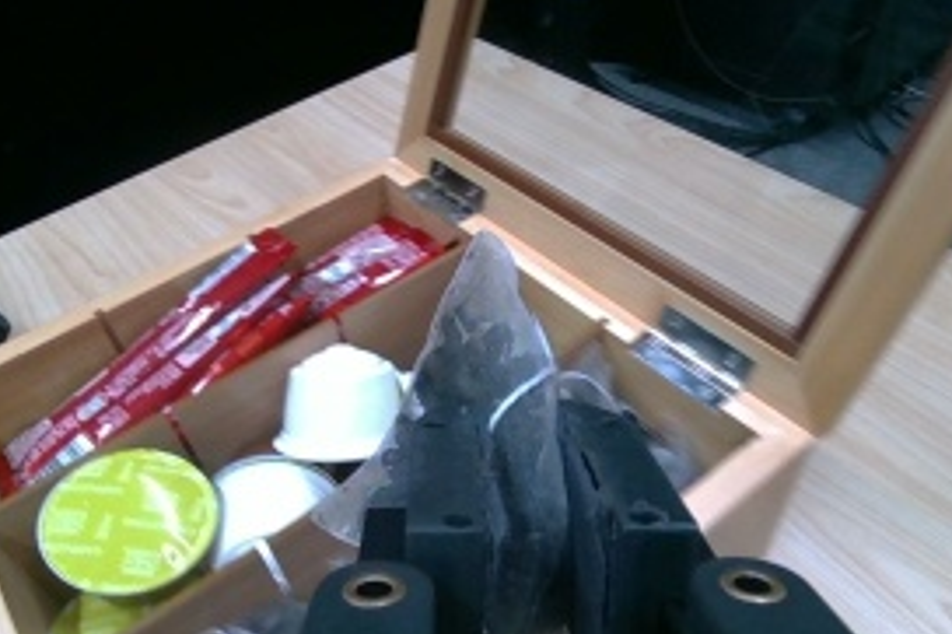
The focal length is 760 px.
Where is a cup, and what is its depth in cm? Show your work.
Position in the image: (341, 408)
Edge pixels: (329, 459), (353, 349)
Apparent span = sqrt((353 - 329)**2 + (459 - 349)**2) = 113 px
Physical span ~ 4.0 cm
Distance from the camera = focal length * physical span / apparent span = 760 * 4.0 / 113 = 26.9 cm
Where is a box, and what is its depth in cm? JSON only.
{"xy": [778, 306], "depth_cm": 24.4}
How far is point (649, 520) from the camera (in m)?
0.079
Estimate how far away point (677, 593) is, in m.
0.078
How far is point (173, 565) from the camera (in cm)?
23.1
